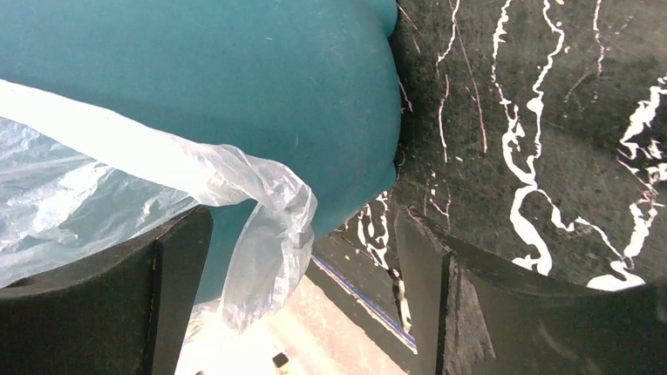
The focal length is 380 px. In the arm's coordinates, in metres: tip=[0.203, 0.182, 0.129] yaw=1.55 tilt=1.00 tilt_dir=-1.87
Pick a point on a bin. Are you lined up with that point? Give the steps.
Bin: pixel (212, 61)
Going straight down, the gripper lands at: (300, 214)
Error right in the picture ≈ -0.051 m
Error up in the picture ≈ 0.048 m
Picture right, in the arm's axes = (cos(yaw), sin(yaw)) = (cos(1.55), sin(1.55)) = (0.021, 1.000)
Picture up, in the arm's axes = (-sin(yaw), cos(yaw)) = (-1.000, 0.021)
Move = error right × picture right + error up × picture up = -0.051 × (0.021, 1.000) + 0.048 × (-1.000, 0.021) = (-0.049, -0.050) m
Goal = tip + move = (0.203, 0.182) + (-0.049, -0.050) = (0.154, 0.132) m
Distance to move = √((-0.049)² + (-0.050)²) = 0.070 m
Lined up (within 0.02 m)? 0.070 ≥ 0.02, so no
